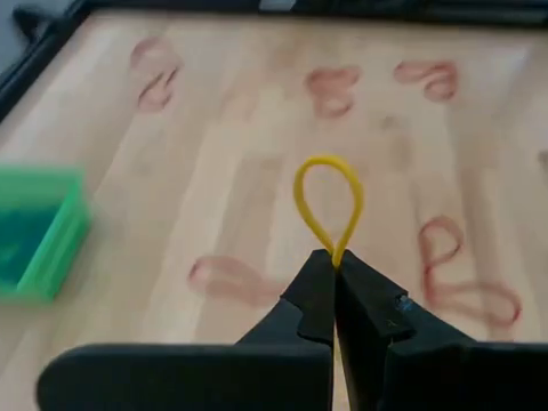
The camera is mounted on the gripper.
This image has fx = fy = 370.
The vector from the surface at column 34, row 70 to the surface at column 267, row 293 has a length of 450 mm.
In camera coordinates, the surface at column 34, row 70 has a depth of 513 mm.
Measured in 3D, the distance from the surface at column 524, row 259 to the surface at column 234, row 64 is 417 mm.
